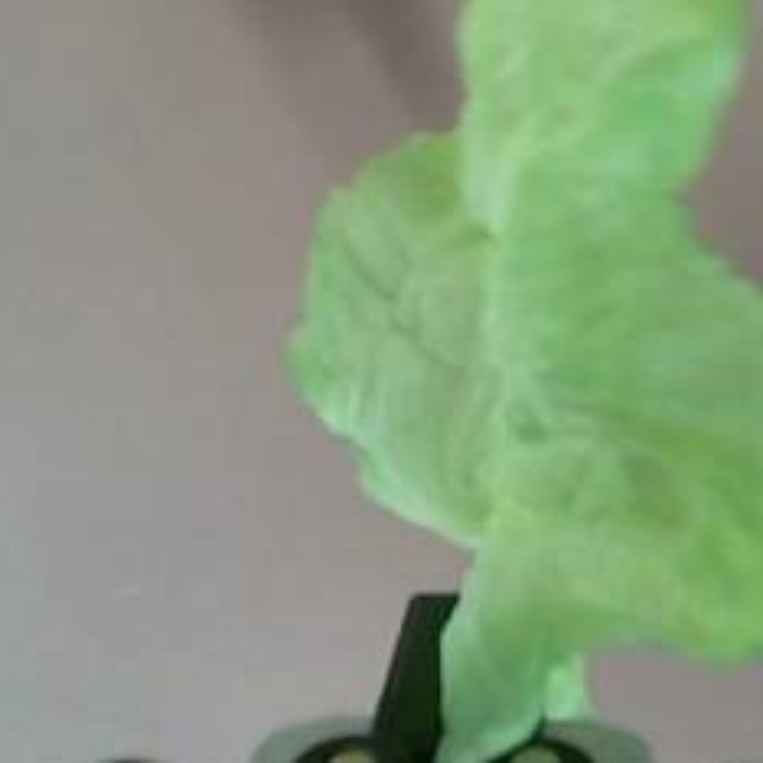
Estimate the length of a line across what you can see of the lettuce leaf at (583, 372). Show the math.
Physical span: about 8.6 cm
Edges: (460, 29), (683, 649)
Span in the image = sqrt((683 - 460)^2 + (649 - 29)^2) = 659 px
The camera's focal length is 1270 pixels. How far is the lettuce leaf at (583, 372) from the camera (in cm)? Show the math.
Depth = focal length * physical span / span in the image = 1270 * 8.6 / 659 = 16.6 cm
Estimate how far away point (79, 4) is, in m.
0.363
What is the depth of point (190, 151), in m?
0.370
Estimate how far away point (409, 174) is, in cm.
17.2
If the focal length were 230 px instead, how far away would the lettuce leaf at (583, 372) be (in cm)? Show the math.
Depth = focal length * physical span / span in the image = 230 * 8.6 / 659 = 3.0 cm
